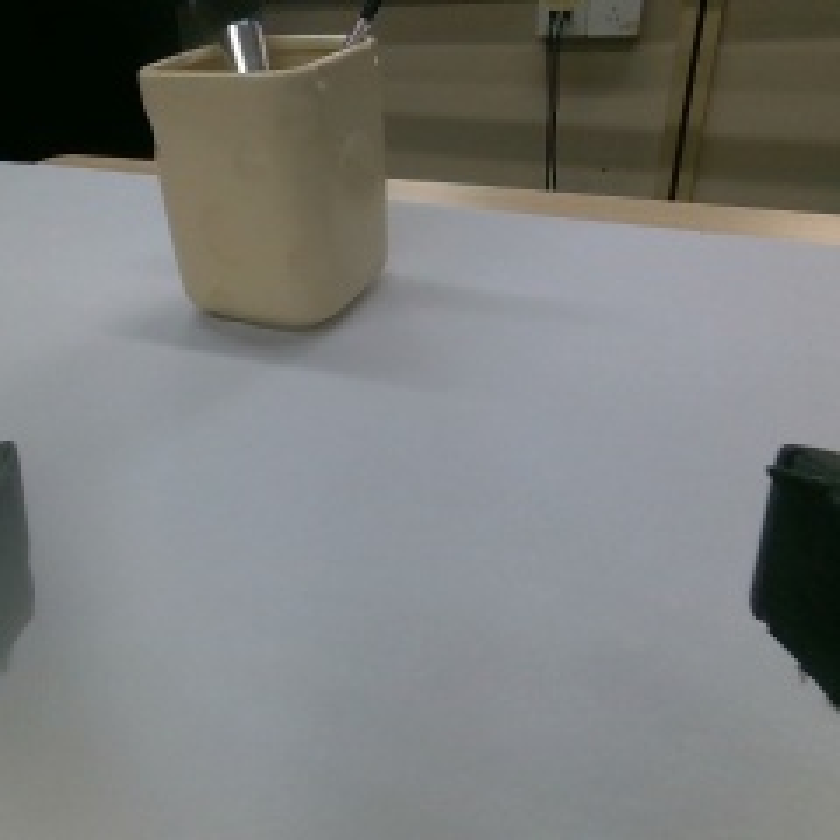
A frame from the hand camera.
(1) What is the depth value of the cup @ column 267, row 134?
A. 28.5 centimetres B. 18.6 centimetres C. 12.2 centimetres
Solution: A.
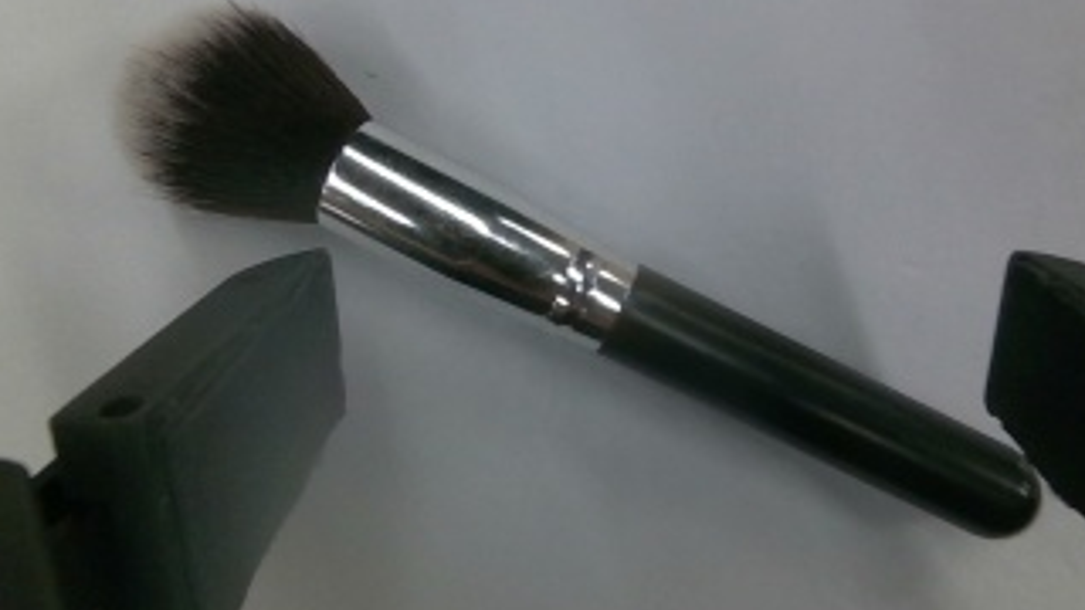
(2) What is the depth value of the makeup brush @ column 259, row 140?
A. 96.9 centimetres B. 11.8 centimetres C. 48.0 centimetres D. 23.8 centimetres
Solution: B.
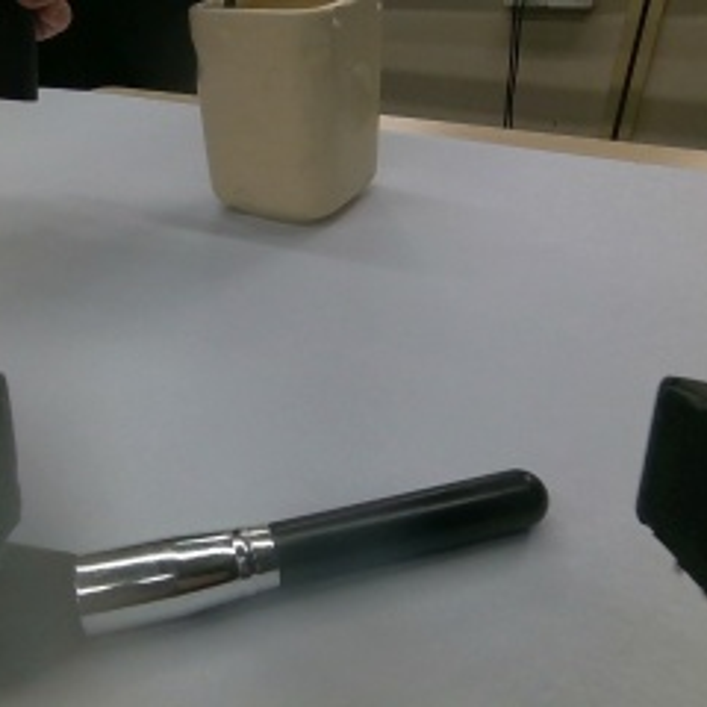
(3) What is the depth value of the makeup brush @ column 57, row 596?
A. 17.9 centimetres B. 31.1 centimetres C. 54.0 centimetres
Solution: A.
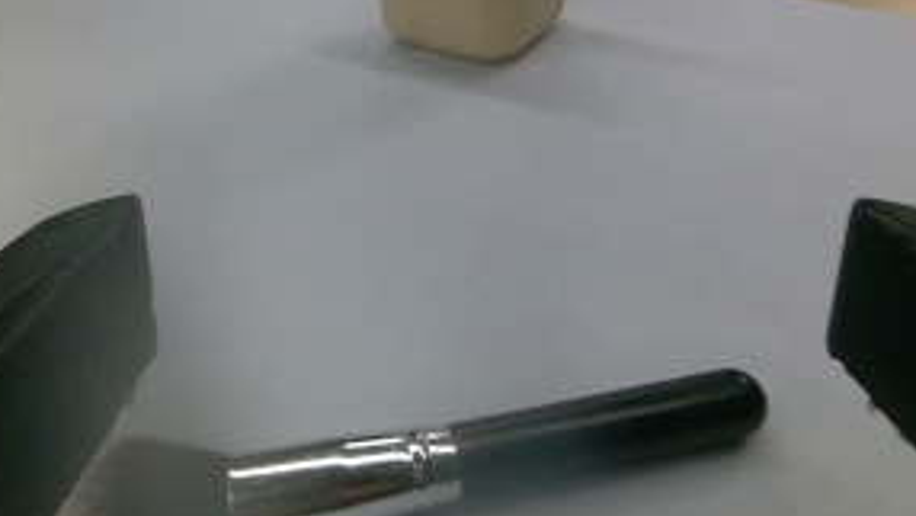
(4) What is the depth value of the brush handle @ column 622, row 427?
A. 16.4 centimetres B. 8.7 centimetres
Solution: A.
